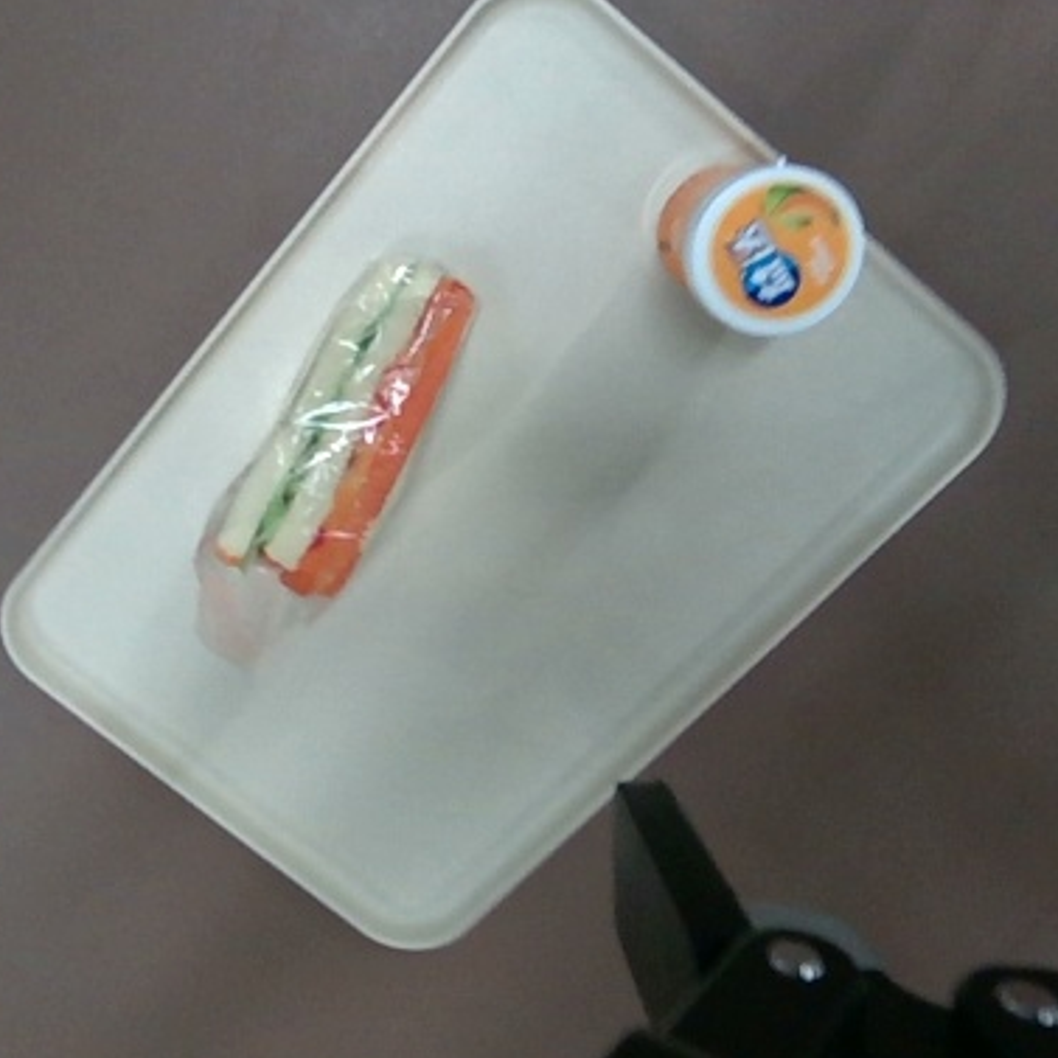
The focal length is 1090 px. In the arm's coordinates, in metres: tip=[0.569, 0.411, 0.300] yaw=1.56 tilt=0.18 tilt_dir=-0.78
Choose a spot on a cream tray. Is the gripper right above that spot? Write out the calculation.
Cream tray: pixel (644, 593)
Spot straight below the gripper: (436, 385)
Offset right in the picture ≈ 0.086 m
Offset up in the picture ≈ -0.100 m
Picture right, in the arm's axes = (cos(yaw), sin(yaw)) = (cos(1.56), sin(1.56)) = (0.011, 1.000)
Picture up, in the arm's axes = (-sin(yaw), cos(yaw)) = (-1.000, 0.011)
Move = offset right × picture right + offset up × picture up = 0.086 × (0.011, 1.000) + (-0.100) × (-1.000, 0.011) = (0.101, 0.085) m
New position = tip + move = (0.569, 0.411) + (0.101, 0.085) = (0.670, 0.496) m
Length of the move = √(0.101² + 0.085²) = 0.132 m
Lined up (within 0.02 m)? 0.132 ≥ 0.02, so no
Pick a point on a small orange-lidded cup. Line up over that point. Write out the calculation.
Small orange-lidded cup: pixel (770, 251)
Spot straight below the gripper: (436, 385)
Offset right in the picture ≈ 0.110 m
Offset up in the picture ≈ 0.054 m
Picture right, in the arm's axes = (cos(yaw), sin(yaw)) = (cos(1.56), sin(1.56)) = (0.011, 1.000)
Picture up, in the arm's axes = (-sin(yaw), cos(yaw)) = (-1.000, 0.011)
Move = offset right × picture right + offset up × picture up = 0.110 × (0.011, 1.000) + 0.054 × (-1.000, 0.011) = (-0.053, 0.111) m
New position = tip + move = (0.569, 0.411) + (-0.053, 0.111) = (0.516, 0.522) m
Length of the move = √((-0.053)² + 0.111²) = 0.123 m
Lined up already (within 0.02 m)? 0.123 ≥ 0.02, so no
